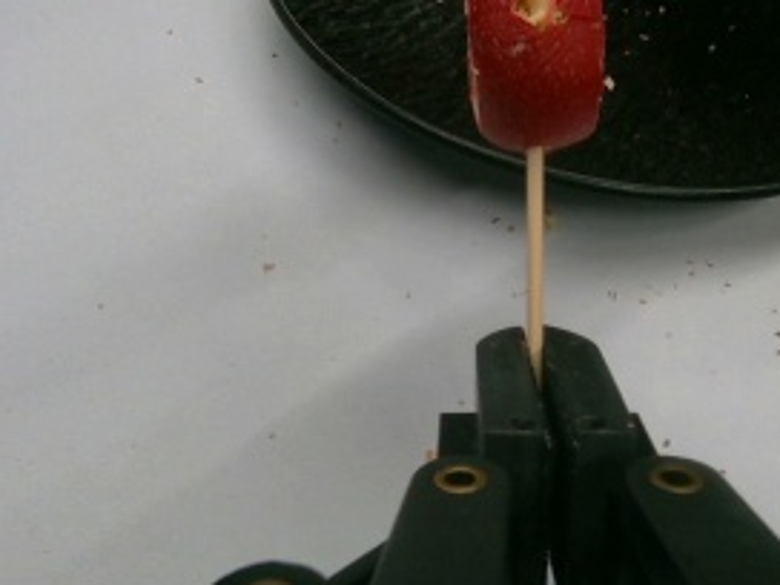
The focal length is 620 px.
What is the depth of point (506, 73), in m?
0.084
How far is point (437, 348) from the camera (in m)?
0.142
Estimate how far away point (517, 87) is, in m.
0.085
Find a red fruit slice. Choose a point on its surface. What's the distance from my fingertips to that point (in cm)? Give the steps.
Where the fingertips would meet: pixel (521, 385), depth ~ 11.4 cm
Red fruit slice: pixel (537, 38), depth ~ 8.2 cm
Forward = object depth - fingertip depth = 8.2 - 11.4 = -3.2 cm
Right of the fingertips ~ 0.0 cm
Down from the fingertips ~ -4.8 cm
Total distance = sqrt(forward**2 + right**2 + down**2) = sqrt((-3.2)**2 + 0.0**2 + (-4.8)**2) = 5.8 cm
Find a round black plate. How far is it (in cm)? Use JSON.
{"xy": [769, 93], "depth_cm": 18.0}
